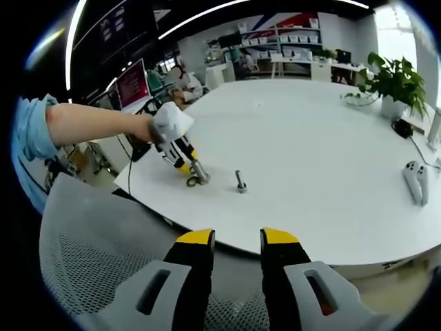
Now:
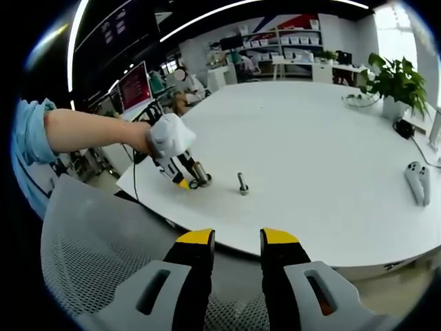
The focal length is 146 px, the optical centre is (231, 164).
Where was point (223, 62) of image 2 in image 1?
[222, 60]
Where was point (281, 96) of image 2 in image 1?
[279, 94]
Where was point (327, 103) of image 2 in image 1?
[326, 101]
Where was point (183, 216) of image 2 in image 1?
[181, 215]
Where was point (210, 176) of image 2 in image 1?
[208, 174]
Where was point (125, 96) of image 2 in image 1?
[123, 94]
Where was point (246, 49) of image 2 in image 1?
[244, 47]
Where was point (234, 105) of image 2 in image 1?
[232, 102]
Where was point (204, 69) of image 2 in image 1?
[202, 66]
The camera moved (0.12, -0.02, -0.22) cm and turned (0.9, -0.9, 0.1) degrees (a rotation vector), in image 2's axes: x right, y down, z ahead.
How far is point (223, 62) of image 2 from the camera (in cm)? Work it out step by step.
Match in image 1: (222, 60)
Lens distortion: too large to triangulate
Estimated depth: about 391.7 cm
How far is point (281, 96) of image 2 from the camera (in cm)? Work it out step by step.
Match in image 1: (279, 94)
Lens distortion: too large to triangulate
Estimated depth: about 71.6 cm
